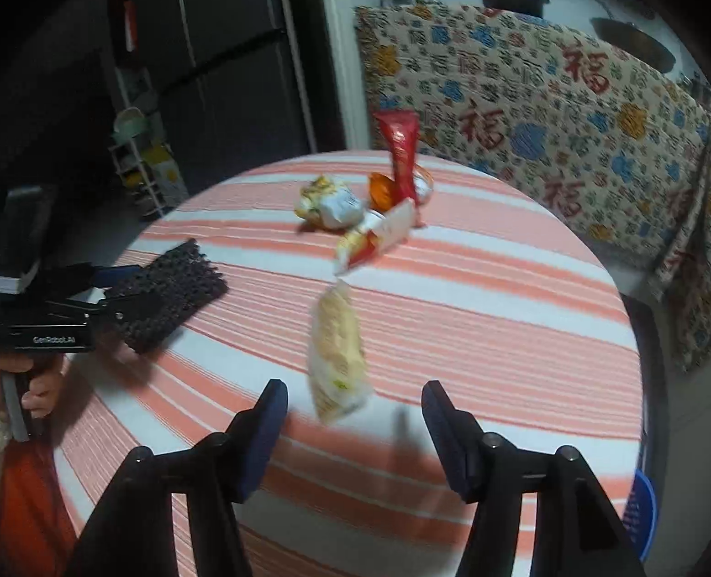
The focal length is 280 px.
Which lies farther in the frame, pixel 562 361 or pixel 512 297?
pixel 512 297

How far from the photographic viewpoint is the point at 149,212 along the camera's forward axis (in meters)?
1.557

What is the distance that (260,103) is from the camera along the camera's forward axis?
71.4 centimetres

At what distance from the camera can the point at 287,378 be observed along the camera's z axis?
178 millimetres

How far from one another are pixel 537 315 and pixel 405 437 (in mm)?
144

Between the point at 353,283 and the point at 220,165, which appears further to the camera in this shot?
the point at 220,165

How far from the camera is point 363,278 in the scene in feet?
0.782

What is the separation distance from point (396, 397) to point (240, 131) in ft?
3.323

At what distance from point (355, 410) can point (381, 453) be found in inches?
1.25

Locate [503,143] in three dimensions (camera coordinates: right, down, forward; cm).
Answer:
(36.1, -36.4, 55.4)

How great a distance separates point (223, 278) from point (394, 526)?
256mm

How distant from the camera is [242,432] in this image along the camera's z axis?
7.6 cm

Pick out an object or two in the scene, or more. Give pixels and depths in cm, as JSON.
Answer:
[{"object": "pale yellow snack packet", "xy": [336, 350], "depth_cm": 14.7}]

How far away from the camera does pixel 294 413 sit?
0.160 metres

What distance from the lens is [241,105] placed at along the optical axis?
2.441 feet

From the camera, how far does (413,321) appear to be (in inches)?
7.96

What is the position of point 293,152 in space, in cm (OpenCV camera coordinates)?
(-19.7, -44.2, 81.3)

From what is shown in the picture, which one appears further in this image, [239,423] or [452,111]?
[452,111]
